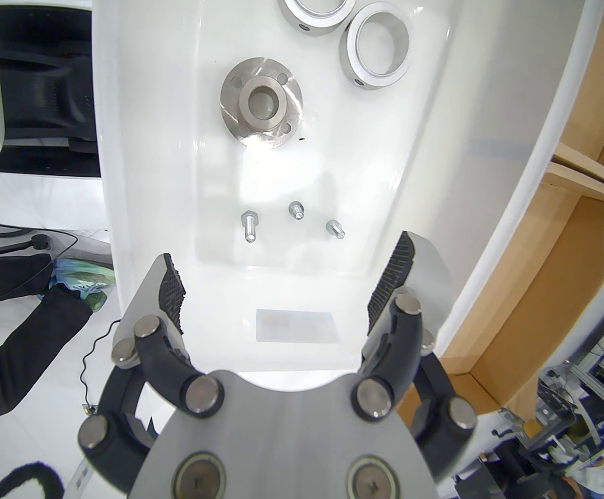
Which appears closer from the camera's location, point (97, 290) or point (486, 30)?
point (486, 30)

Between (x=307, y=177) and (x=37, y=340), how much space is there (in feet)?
3.278

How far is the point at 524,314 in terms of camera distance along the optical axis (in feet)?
0.932

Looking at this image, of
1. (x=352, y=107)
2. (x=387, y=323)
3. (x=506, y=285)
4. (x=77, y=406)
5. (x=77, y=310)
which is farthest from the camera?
(x=77, y=406)

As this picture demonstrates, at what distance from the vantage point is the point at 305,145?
0.566 ft

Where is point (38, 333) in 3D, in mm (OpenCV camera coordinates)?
(-785, 295, 673)

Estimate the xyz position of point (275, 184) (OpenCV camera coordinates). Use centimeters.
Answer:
(-1.0, -4.5, 18.4)

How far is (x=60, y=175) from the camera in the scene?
427mm

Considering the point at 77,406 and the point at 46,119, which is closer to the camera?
the point at 46,119

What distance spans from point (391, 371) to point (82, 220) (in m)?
0.655

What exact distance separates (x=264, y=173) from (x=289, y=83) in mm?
63

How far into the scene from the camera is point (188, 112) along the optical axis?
15.5 centimetres

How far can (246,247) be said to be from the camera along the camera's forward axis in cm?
20.5

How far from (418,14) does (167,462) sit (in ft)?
0.838

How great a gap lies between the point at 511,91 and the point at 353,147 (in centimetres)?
12.5

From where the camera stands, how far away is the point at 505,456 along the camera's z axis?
2416mm

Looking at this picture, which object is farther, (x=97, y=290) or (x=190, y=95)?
(x=97, y=290)

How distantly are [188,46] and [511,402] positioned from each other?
576 millimetres

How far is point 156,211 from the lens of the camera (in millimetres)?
181

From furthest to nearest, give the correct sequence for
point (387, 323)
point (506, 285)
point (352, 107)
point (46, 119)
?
1. point (46, 119)
2. point (506, 285)
3. point (352, 107)
4. point (387, 323)

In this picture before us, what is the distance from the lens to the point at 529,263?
0.263 metres

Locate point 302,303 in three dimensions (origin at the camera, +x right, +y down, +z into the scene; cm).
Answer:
(1.5, 6.7, 24.1)

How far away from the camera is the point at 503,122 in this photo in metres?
0.154
